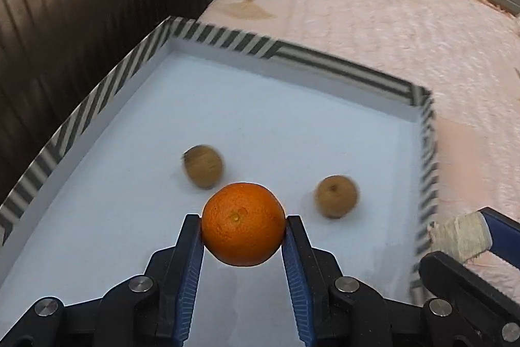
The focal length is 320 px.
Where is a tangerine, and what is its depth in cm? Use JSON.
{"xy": [243, 219], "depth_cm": 10.7}
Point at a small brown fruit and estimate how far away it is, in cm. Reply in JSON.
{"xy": [337, 194], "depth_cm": 16.8}
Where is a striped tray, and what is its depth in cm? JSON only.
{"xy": [326, 77], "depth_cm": 23.6}
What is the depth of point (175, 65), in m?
0.262
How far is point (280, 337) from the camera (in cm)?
14.1
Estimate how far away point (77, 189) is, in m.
0.189
